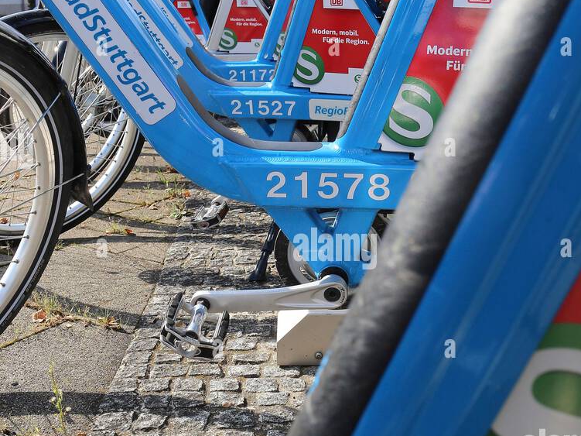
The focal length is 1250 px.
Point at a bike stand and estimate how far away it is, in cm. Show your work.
Location: (305, 336)
Edge pixels: (276, 357), (345, 310)
Size in the image = √((345 - 276)² + (357 - 310)²) = 83 px
Physical size ≈ 10.8 cm
Depth = focal length · physical size / size in the image = 1250 · 10.8 / 83 = 162.7 cm
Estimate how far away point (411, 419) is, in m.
0.836
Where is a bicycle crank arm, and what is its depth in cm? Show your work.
Location: (223, 302)
Edge pixels: (160, 332), (345, 283)
Size in the image = √((345 - 160)² + (332 - 283)²) = 191 px
Physical size ≈ 24.4 cm
Depth = focal length · physical size / size in the image = 1250 · 24.4 / 191 = 159.7 cm
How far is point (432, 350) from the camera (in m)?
0.825
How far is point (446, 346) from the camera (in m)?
0.824
